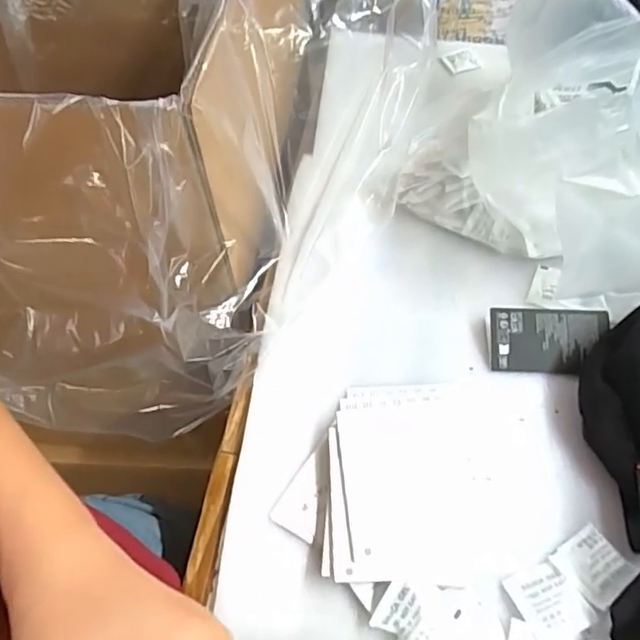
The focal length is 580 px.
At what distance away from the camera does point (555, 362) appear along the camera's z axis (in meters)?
0.447

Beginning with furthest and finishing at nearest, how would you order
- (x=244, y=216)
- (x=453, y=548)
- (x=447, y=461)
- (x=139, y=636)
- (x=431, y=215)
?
1. (x=431, y=215)
2. (x=244, y=216)
3. (x=447, y=461)
4. (x=453, y=548)
5. (x=139, y=636)

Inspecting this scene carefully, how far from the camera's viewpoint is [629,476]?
0.385 metres

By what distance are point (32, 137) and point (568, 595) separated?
442mm

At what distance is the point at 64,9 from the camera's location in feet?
2.182

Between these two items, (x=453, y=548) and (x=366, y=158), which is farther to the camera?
(x=366, y=158)

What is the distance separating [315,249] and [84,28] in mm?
450

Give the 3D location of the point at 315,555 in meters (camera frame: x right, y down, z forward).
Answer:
(-0.003, 0.151, 0.374)

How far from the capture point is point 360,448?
15.83 inches

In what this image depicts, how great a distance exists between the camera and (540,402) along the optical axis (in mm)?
435

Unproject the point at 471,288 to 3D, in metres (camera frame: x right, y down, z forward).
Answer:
(0.130, -0.027, 0.496)

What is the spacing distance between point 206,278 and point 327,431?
0.494ft

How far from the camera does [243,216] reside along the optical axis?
0.454 m

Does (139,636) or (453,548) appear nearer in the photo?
(139,636)

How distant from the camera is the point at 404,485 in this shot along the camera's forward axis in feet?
1.283

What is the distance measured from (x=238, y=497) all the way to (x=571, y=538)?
22.0 centimetres

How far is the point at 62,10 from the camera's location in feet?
2.185

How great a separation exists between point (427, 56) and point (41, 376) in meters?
0.428

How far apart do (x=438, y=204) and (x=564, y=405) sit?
8.34 inches

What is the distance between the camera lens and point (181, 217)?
41.0cm

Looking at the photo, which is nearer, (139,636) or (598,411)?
(139,636)

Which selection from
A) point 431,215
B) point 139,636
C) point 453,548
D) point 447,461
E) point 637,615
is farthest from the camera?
point 431,215

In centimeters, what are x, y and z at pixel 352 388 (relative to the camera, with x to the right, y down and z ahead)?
(2.4, 5.2, 43.9)
